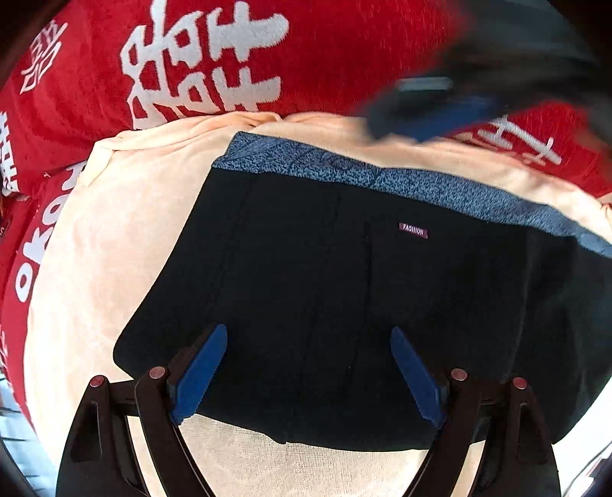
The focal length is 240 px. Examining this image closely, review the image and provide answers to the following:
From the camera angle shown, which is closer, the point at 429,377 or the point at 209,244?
the point at 429,377

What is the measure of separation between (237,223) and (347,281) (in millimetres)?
78

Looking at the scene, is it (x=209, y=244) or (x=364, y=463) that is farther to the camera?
(x=209, y=244)

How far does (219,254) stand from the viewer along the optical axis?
0.459 ft

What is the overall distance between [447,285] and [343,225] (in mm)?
76

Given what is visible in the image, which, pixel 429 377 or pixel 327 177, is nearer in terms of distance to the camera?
pixel 429 377

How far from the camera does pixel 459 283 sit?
12.6cm

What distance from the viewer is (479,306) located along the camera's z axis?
118 millimetres

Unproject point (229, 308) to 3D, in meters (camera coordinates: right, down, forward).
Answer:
(-0.041, 0.026, 0.124)

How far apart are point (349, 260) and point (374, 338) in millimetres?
46

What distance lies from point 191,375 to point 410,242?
13.8cm

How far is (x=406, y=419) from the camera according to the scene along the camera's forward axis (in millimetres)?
94

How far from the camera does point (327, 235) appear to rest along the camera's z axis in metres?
0.143

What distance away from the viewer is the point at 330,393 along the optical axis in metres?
0.103

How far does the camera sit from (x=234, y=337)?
4.60 inches

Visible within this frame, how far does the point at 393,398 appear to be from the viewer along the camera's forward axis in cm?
10.0

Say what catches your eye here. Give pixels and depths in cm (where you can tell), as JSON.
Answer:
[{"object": "folded dark pants", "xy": [344, 298], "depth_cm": 12.5}, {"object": "peach towel", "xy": [115, 249]}, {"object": "red blanket", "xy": [344, 57]}]

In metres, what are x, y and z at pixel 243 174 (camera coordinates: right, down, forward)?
(-0.047, -0.067, 0.169)
